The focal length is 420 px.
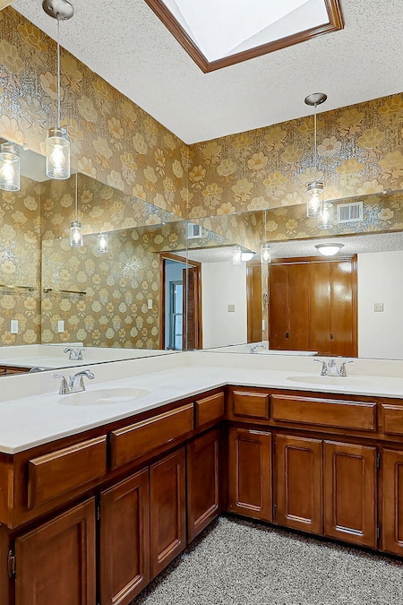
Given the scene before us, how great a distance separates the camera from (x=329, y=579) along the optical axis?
1.97 m

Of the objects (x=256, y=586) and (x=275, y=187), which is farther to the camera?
(x=275, y=187)

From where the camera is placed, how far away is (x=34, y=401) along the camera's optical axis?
5.90ft

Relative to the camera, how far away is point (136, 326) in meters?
2.72

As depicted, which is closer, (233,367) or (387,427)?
(387,427)

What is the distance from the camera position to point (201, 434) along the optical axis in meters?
2.31

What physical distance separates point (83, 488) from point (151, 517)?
0.52 m

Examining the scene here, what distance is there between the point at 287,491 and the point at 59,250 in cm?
181

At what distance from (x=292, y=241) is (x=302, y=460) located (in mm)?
1452

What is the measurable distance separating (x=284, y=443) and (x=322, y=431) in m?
0.23

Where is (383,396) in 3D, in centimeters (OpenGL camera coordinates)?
(91, -47, -213)

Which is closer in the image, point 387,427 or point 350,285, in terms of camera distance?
point 387,427

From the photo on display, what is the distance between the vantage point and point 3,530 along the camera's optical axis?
1.16 metres

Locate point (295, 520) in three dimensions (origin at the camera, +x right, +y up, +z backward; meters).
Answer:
(0.52, -1.21, -2.32)

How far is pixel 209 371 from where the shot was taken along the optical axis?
114 inches

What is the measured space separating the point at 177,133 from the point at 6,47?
1.58 m

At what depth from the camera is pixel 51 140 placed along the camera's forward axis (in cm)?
182

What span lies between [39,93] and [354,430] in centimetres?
234

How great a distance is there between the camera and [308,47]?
7.50 ft

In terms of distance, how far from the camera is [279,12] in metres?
2.13

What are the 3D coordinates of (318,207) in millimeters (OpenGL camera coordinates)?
(769, 626, -2840)

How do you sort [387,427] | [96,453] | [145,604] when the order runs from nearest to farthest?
[96,453] < [145,604] < [387,427]

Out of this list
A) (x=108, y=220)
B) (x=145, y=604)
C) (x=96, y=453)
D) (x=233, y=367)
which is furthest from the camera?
(x=233, y=367)
